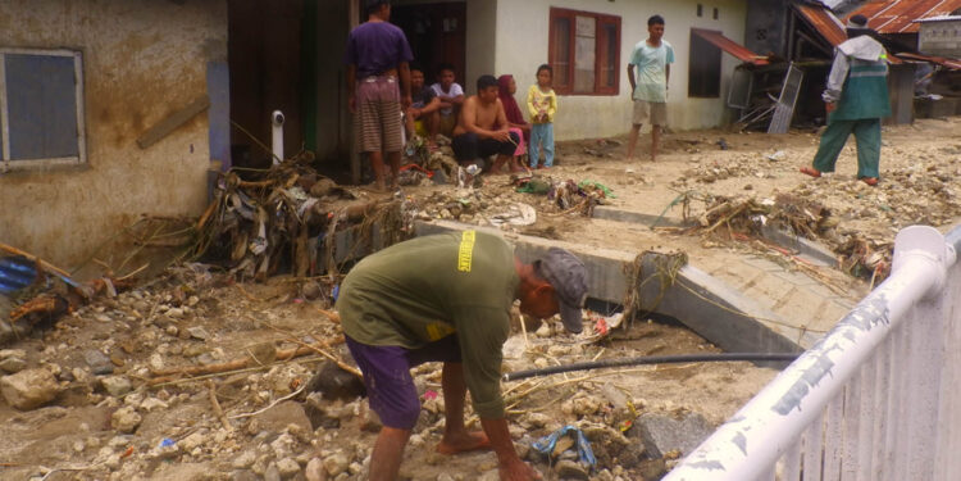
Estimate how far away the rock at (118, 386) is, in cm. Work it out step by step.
Edge pixels: (101, 385), (133, 385)
Real size ≈ 19.7 cm
Apparent size = 133 - 101 = 32 px
Focal length ≈ 870 px
Distance from the camera = focal length · real size / apparent size = 870 · 19.7 / 32 = 535.6 cm
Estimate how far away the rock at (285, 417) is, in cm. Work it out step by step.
Edge pixels: (251, 420), (309, 419)
Real size ≈ 30.5 cm
Apparent size = √((309 - 251)² + (420 - 419)²) = 58 px
Distance from the camera = focal length · real size / apparent size = 870 · 30.5 / 58 = 457.5 cm
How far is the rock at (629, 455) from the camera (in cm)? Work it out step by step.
Edge pixels: (617, 457), (646, 457)
Real size ≈ 12.6 cm
Apparent size = 646 - 617 = 29 px
Distance from the camera = focal length · real size / apparent size = 870 · 12.6 / 29 = 378.0 cm
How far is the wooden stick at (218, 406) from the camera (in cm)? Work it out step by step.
Edge pixels: (208, 380), (230, 431)
Real size ≈ 31.4 cm
Apparent size = √((230 - 208)² + (431 - 380)²) = 56 px
Distance from the camera = focal length · real size / apparent size = 870 · 31.4 / 56 = 487.8 cm
